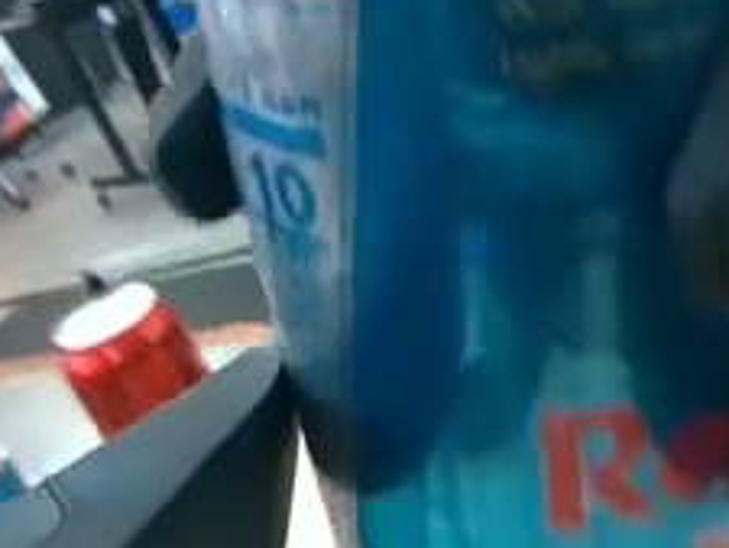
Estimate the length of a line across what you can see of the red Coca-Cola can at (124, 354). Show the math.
True span ~ 6.2 cm
Opposite edges: (74, 388), (179, 318)
Apparent span = sqrt((179 - 74)**2 + (388 - 318)**2) = 126 px
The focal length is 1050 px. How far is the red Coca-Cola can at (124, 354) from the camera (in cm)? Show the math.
Depth = focal length * true span / apparent span = 1050 * 6.2 / 126 = 51.7 cm
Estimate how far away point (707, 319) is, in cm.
8.2
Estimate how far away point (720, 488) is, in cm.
8.8
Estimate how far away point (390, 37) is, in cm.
7.2
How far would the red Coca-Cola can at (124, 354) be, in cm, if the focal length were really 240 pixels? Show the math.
Depth = focal length * true span / apparent span = 240 * 6.2 / 126 = 11.8 cm
